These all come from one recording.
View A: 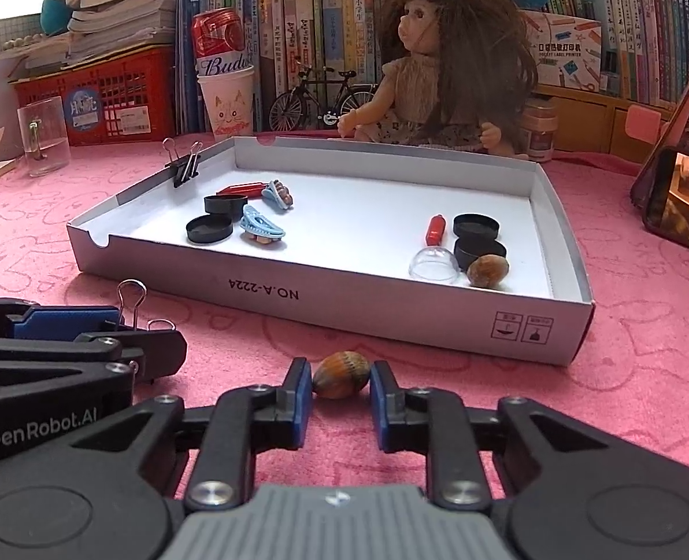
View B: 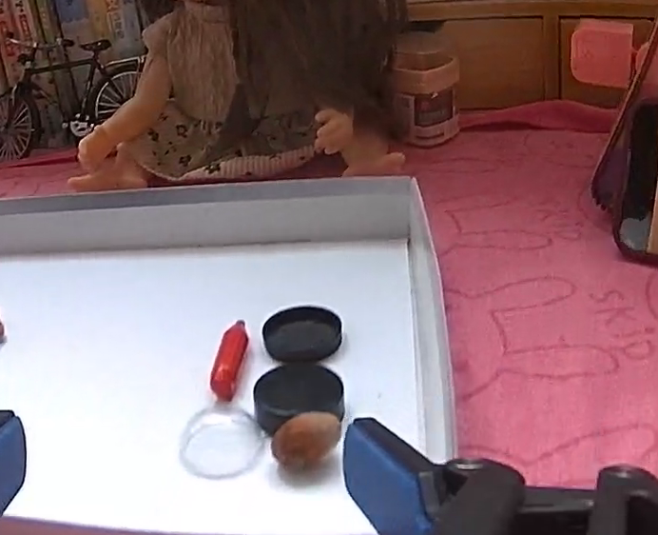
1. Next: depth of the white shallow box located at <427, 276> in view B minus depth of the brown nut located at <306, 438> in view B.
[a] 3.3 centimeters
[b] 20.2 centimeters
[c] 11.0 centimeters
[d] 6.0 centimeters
[d] 6.0 centimeters
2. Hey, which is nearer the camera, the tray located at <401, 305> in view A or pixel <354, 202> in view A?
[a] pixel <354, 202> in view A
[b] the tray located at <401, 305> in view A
[b] the tray located at <401, 305> in view A
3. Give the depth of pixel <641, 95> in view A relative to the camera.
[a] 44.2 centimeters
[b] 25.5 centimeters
[a] 44.2 centimeters
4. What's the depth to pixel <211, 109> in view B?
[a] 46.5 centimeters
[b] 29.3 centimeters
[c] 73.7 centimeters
[a] 46.5 centimeters
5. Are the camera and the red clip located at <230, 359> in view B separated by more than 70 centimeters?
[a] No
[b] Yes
[a] No
